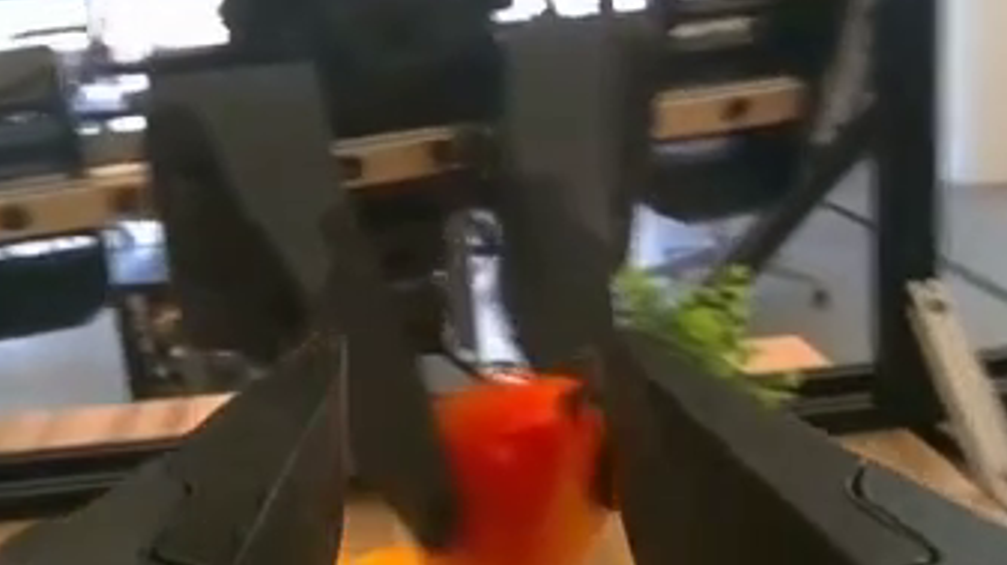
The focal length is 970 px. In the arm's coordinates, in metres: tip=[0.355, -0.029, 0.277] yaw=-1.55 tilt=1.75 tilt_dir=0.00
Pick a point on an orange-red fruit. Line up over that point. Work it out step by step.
Orange-red fruit: at (521, 428)
Going straight down, the gripper lands at: (502, 481)
Offset right in the picture ≈ 0.003 m
Offset up in the picture ≈ 0.004 m
Picture right, in the arm's axes = (cos(yaw), sin(yaw)) = (cos(-1.55), sin(-1.55)) = (0.021, -1.000)
Picture up, in the arm's axes = (-sin(yaw), cos(yaw)) = (1.000, 0.021)
Move = offset right * picture right + offset up * picture up = 0.003 * (0.021, -1.000) + 0.004 * (1.000, 0.021) = (0.004, -0.003) m
Goal = tip + move = (0.355, -0.029) + (0.004, -0.003) = (0.359, -0.032) m
Length of the move = sqrt(0.004^2 + (-0.003)^2) = 0.005 m
Lined up to begin with (within 0.02 m)? 0.005 < 0.02, so yes
